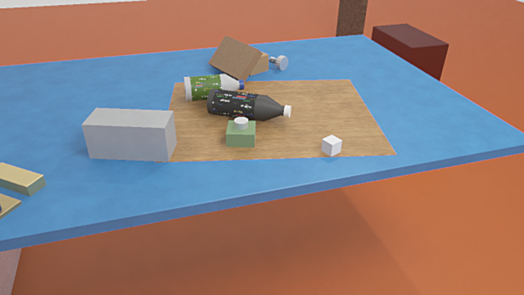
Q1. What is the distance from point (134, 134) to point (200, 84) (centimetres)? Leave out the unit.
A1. 31.1

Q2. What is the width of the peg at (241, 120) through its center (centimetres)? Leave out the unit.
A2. 3.3

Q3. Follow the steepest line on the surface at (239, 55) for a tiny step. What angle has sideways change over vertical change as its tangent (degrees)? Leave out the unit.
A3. 43

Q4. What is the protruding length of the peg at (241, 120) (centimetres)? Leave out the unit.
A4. 1.7

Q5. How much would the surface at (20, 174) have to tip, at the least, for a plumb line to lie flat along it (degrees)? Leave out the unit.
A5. 90

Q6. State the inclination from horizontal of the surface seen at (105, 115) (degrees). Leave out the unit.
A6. 0

